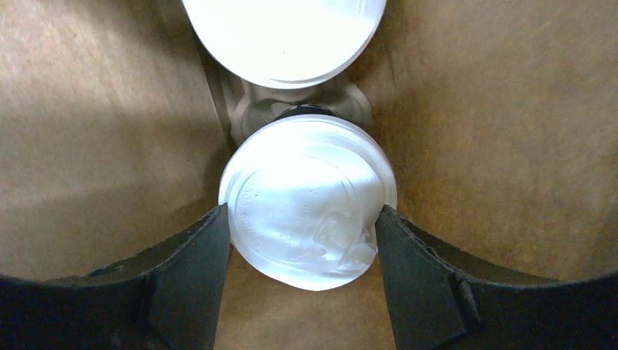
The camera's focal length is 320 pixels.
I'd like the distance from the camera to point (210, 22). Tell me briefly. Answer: Close to 13.0 centimetres.
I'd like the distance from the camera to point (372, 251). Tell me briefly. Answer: Close to 14.7 centimetres.
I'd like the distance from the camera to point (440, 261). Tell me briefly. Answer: Close to 8.1 centimetres.
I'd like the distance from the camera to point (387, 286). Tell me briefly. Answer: Close to 12.7 centimetres.
